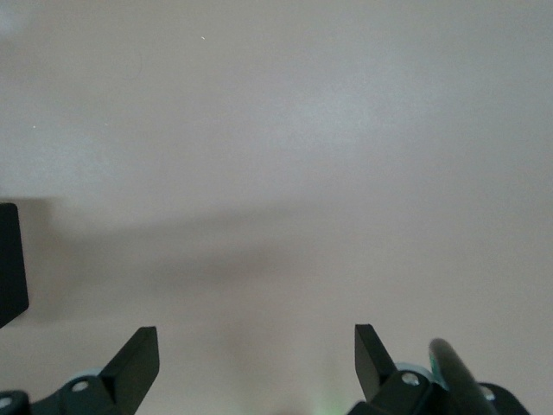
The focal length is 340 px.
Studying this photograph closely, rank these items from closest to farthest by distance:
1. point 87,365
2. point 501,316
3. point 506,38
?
point 506,38, point 501,316, point 87,365

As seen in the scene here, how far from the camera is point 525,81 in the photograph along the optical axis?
1.891 feet

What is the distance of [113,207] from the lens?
0.645 m

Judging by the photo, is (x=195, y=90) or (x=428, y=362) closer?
(x=195, y=90)

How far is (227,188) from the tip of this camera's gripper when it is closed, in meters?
0.483

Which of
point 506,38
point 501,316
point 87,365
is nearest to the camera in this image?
point 506,38

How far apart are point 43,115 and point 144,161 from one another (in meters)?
0.208

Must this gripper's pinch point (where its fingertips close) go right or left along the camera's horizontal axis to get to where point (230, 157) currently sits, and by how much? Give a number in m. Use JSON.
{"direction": "left", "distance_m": 0.079}

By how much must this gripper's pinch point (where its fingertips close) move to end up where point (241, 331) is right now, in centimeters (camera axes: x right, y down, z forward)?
(-6.4, 18.8, 51.0)

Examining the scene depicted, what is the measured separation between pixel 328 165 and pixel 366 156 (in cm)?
7.1

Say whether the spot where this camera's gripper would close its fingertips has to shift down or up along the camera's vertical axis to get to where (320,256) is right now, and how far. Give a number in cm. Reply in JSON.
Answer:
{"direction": "down", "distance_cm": 3.1}

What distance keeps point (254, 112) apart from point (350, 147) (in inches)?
7.28

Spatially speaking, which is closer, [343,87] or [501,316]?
[343,87]

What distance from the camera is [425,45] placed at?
574 mm

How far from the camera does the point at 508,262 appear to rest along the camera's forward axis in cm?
62.7

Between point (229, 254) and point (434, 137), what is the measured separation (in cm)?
43.7

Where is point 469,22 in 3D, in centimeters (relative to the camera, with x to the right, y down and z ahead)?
(32.6, -31.7, 56.5)

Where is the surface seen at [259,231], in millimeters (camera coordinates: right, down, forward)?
(-36, 43, 639)

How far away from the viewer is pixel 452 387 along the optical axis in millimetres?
108

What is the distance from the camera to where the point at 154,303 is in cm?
67.3

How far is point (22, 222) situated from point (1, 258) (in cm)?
8.4

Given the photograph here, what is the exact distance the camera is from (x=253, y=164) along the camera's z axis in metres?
0.620

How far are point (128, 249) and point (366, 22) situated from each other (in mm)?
608

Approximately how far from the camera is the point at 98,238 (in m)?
0.656

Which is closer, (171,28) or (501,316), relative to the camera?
(171,28)

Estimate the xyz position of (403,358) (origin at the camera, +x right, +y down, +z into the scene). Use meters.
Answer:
(0.250, 0.301, 0.668)

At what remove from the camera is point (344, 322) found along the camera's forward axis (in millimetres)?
661
